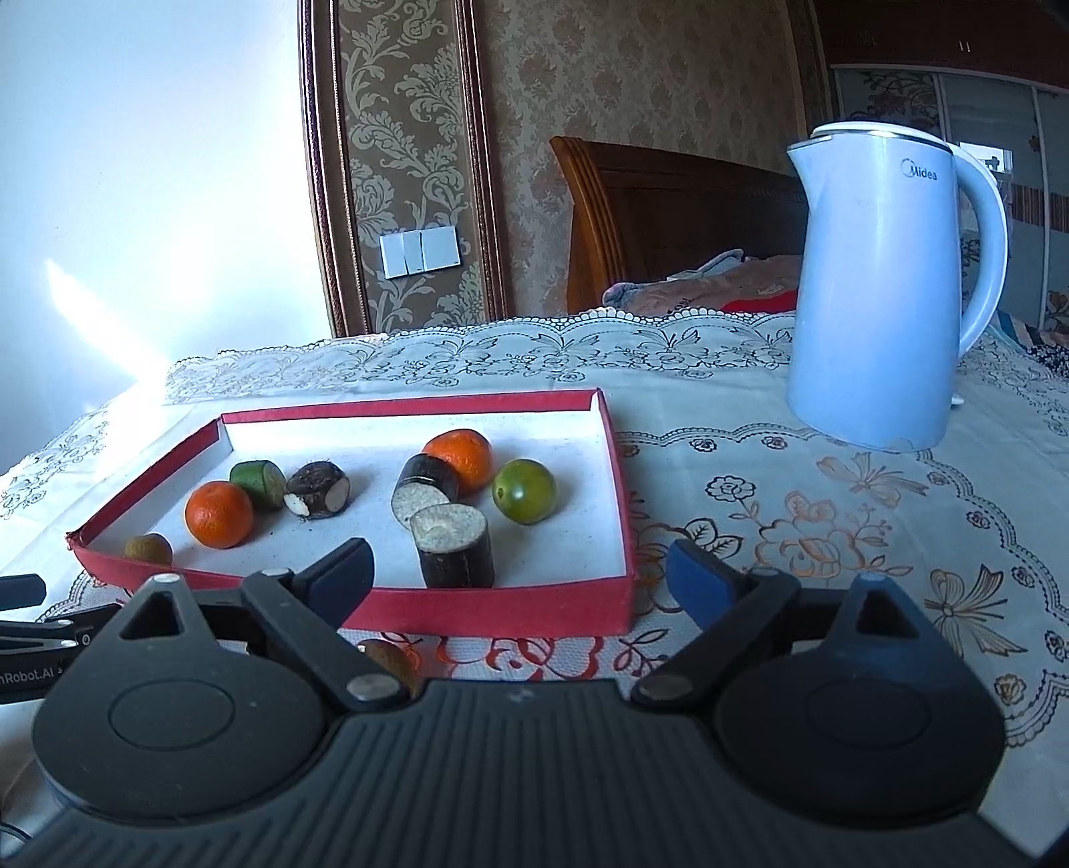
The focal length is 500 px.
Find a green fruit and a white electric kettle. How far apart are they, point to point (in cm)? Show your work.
Green fruit: at (525, 489), depth ≈ 25.8 cm
White electric kettle: at (881, 330), depth ≈ 27.9 cm
Offset across the image ≈ 27.1 cm
Depth offset = 27.9 - 25.8 = 2.1 cm
Straight-line distance = √(offset across the image² + depth offset²) = √(27.1² + 2.1²) = 27.2 cm
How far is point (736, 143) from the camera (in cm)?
172.7
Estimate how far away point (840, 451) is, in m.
0.297
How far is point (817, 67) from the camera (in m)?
2.087
